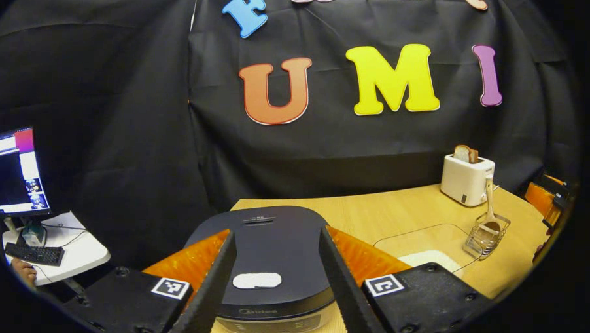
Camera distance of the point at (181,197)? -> Approximately 90.4 centimeters.
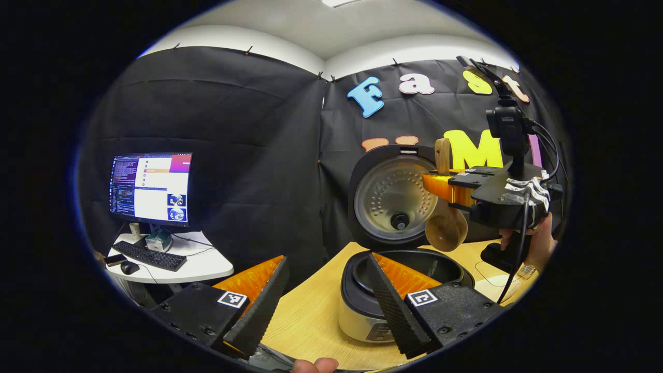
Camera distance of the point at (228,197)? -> Approximately 68.6 centimeters.
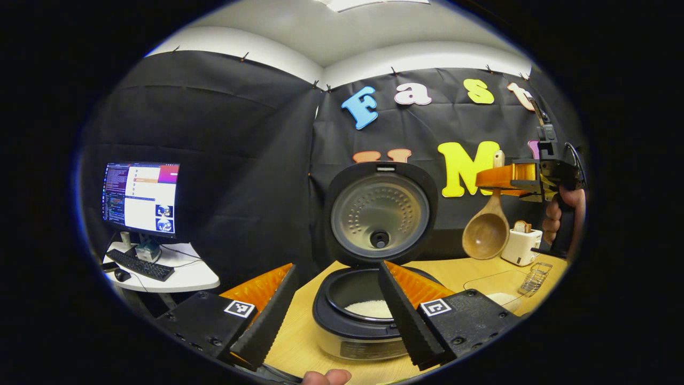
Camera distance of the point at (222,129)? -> Approximately 61.3 centimeters.
